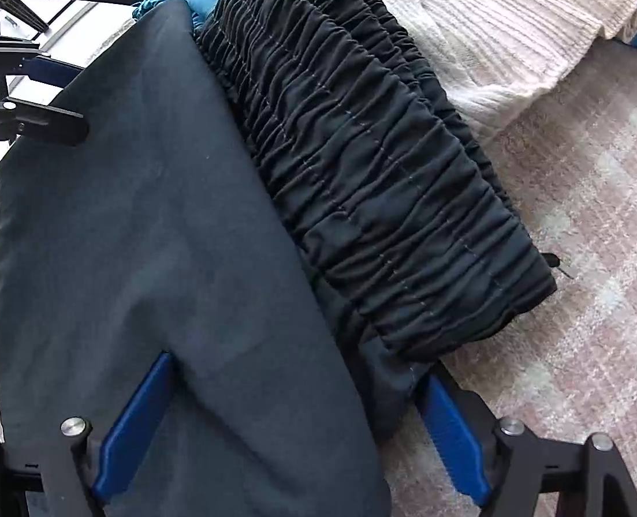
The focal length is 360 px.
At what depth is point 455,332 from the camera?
10.1 centimetres

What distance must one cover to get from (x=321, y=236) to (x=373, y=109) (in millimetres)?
44

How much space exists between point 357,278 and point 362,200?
0.024m

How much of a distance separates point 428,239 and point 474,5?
0.140 metres

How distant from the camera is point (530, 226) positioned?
6.45 inches

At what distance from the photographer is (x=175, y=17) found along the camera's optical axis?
0.511 ft

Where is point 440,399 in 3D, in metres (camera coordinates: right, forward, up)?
(0.036, 0.094, -0.041)

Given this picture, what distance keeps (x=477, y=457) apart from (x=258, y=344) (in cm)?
7.4

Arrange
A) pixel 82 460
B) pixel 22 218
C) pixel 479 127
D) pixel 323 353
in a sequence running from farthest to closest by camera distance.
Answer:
pixel 22 218 → pixel 479 127 → pixel 323 353 → pixel 82 460

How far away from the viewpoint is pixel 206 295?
121 mm

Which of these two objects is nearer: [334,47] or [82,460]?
[82,460]

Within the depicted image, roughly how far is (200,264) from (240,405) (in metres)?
0.053

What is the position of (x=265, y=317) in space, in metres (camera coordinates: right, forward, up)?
(-0.016, 0.111, -0.019)

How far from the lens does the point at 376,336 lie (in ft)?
0.363

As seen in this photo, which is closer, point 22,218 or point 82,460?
point 82,460

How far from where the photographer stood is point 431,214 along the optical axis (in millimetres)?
102

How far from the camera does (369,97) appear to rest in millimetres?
105

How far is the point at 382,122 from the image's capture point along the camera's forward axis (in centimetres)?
10.4

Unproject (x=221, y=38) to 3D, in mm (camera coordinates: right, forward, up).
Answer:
(-45, 144, 107)

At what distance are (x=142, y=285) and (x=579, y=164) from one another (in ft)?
0.784

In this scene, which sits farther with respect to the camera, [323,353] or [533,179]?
[533,179]

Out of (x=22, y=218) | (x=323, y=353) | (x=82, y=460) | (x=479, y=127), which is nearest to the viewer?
(x=82, y=460)

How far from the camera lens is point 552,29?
0.125m
